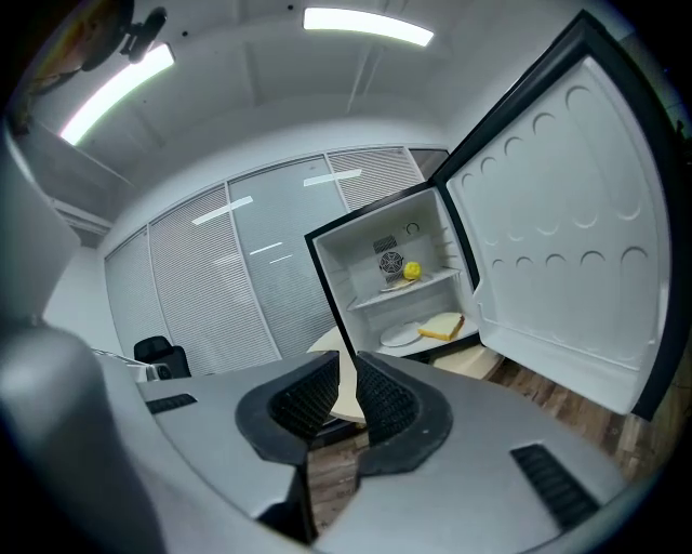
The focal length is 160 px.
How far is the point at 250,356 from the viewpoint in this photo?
1296 millimetres

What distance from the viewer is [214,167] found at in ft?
4.317

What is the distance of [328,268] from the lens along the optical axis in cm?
48.6

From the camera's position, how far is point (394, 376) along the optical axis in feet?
0.235

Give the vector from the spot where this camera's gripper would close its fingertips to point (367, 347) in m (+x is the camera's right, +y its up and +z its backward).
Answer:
(0.072, -0.198, -0.401)

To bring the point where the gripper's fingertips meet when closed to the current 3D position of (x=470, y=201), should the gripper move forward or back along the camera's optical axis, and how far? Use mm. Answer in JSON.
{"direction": "forward", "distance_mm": 161}

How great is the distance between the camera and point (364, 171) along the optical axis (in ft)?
5.554

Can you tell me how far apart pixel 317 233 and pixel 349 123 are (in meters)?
2.202

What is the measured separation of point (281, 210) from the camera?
1.463m

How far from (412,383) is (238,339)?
5.589 ft

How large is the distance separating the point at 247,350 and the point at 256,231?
1.121m

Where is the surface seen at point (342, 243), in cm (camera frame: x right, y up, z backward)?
(-1.9, 10.3, -59.6)

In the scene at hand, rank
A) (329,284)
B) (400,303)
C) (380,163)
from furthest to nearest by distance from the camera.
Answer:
(380,163) → (400,303) → (329,284)

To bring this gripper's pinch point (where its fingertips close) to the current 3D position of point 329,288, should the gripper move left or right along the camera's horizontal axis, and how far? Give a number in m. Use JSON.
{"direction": "left", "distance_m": 0.047}

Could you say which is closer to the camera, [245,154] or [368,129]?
[245,154]

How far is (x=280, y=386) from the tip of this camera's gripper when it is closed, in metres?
0.049

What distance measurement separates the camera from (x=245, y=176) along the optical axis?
1407 millimetres

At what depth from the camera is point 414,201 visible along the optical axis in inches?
16.28

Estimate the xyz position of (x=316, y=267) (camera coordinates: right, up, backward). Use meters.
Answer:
(-0.093, 0.012, -0.480)

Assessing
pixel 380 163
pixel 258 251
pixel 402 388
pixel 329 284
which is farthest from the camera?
pixel 380 163

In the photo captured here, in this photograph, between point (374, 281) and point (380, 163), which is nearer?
point (374, 281)

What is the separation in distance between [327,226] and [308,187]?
1347 millimetres

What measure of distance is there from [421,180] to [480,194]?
6.684 feet

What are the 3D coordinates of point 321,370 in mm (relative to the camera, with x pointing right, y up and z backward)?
(-15, -59, -88)

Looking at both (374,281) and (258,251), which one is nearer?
(374,281)

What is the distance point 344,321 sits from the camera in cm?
47.2

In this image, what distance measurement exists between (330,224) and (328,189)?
133.9cm
